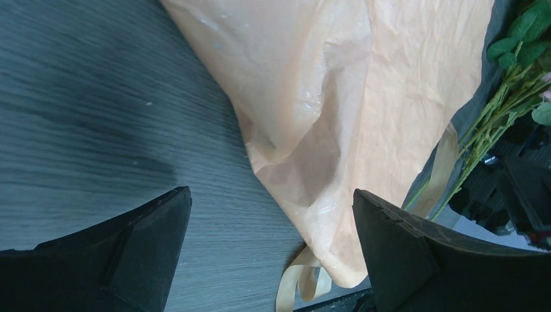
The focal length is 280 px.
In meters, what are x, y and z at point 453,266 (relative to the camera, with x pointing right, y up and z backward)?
(0.042, -0.026, -0.065)

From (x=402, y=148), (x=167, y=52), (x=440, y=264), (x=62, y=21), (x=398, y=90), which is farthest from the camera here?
(x=402, y=148)

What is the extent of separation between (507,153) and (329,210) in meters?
0.49

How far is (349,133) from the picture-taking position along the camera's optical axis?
6.17 inches

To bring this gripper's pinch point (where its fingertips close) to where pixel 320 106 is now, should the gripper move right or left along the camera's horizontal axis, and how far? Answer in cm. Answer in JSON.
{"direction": "right", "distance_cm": 2.7}

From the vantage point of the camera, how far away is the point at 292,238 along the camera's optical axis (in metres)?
0.26

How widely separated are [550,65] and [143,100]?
457 mm

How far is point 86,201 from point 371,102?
185 mm

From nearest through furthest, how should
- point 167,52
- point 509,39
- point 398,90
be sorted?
1. point 167,52
2. point 398,90
3. point 509,39

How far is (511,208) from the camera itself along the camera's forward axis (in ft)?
1.16

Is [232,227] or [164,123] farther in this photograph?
[232,227]

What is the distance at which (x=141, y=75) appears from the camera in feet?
0.40

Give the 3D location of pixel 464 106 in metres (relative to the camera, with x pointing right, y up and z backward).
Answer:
(0.251, 0.066, -0.367)

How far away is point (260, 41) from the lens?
11.9 centimetres

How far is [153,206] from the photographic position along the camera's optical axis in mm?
110

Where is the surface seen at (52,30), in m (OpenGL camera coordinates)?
(-0.078, 0.044, -0.097)

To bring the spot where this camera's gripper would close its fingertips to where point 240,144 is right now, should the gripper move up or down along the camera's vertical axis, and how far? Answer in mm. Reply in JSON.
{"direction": "up", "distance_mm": 26}

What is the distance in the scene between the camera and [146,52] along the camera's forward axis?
0.12 metres

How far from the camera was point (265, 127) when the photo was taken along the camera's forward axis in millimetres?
141

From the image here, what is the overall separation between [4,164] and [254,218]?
5.62 inches

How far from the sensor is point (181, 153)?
149 millimetres

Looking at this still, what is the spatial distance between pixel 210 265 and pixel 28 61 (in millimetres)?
161

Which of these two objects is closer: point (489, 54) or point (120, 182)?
point (120, 182)

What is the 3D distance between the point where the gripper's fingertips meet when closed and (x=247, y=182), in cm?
4.3

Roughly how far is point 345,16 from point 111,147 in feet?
0.42

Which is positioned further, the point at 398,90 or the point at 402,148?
the point at 402,148

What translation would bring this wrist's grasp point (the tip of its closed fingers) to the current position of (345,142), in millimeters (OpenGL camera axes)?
(43, 26, -7)
